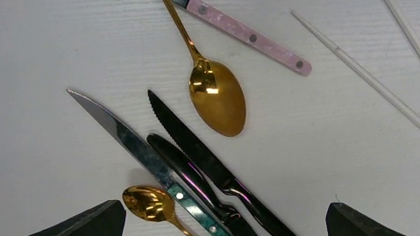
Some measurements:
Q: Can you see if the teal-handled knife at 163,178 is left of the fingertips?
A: yes
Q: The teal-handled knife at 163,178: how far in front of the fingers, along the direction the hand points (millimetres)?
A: 112 millimetres
